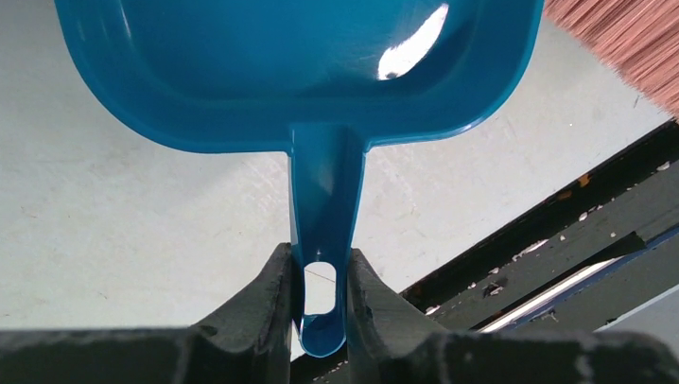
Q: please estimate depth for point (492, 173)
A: 22.6 cm
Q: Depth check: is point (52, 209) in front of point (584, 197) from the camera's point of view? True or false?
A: true
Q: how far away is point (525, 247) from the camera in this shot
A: 26.0 cm
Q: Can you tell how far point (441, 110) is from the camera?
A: 12.2 cm
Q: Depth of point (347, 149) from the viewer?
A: 11.5 cm
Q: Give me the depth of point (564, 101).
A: 21.3 cm
